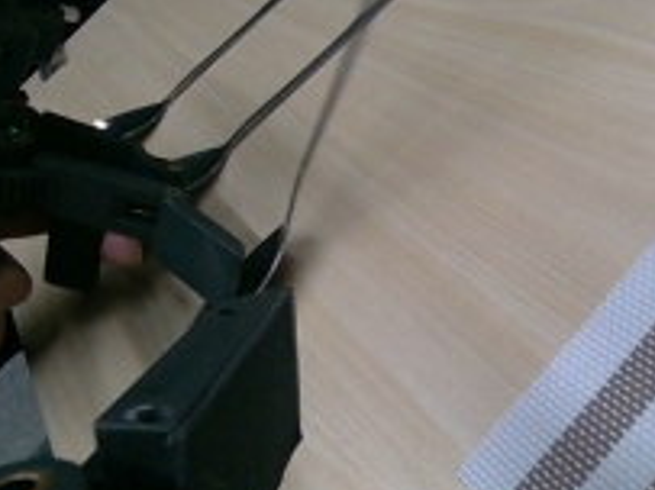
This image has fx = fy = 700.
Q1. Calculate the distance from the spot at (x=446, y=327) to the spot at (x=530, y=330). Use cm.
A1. 2.5

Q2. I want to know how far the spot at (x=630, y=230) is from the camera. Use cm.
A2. 16.5

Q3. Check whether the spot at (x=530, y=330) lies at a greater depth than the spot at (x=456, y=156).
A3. nope

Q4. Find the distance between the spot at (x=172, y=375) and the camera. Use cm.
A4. 6.6

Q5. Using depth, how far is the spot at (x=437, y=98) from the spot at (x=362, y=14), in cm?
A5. 8.4

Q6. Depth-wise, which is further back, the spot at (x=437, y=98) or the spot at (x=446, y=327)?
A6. spot at (x=437, y=98)

